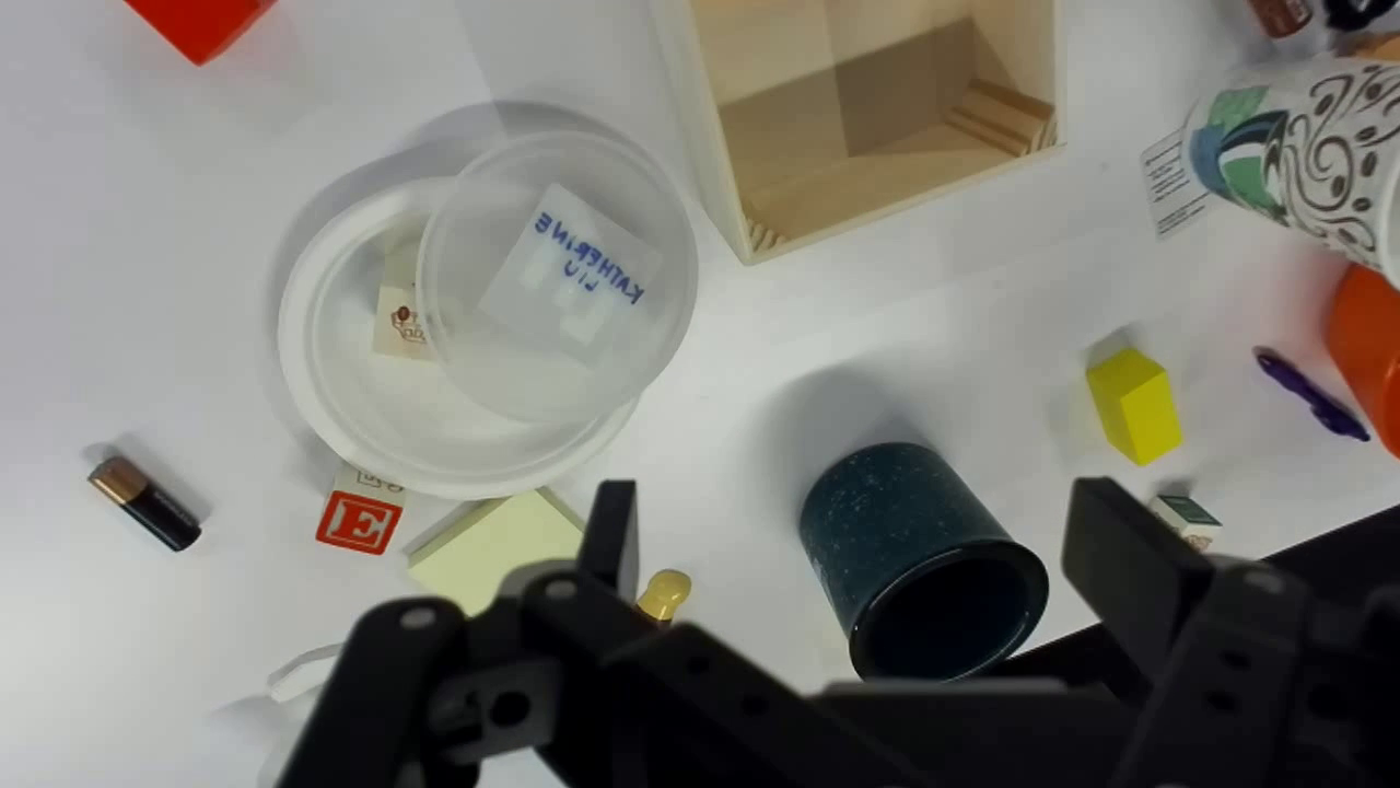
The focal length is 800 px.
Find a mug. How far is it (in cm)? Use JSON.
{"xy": [891, 513], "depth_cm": 39.8}
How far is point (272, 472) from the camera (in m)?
0.366
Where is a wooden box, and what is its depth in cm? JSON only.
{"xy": [886, 108], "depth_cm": 34.6}
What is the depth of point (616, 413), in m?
0.386
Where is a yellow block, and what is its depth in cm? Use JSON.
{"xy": [1135, 406], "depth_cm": 45.0}
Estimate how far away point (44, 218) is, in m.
0.291
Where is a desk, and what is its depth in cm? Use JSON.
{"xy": [961, 340], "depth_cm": 43.2}
